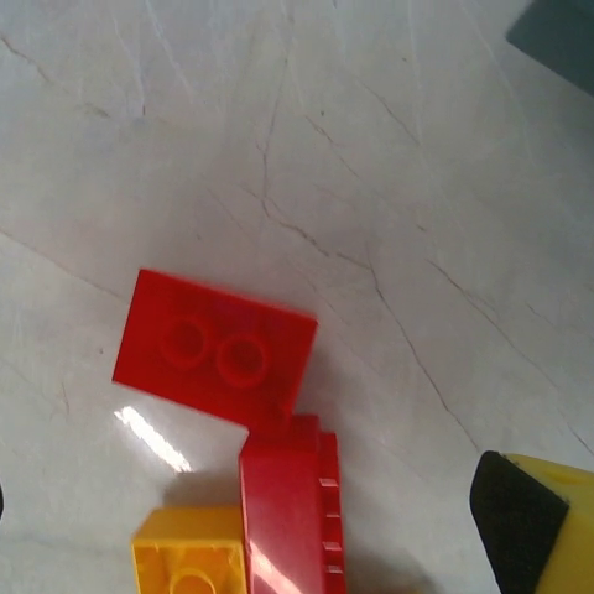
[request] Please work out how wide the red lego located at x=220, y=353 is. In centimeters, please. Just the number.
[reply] 3.1
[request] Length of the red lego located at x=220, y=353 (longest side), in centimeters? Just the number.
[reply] 4.7
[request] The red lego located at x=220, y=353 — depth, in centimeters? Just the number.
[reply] 12.3
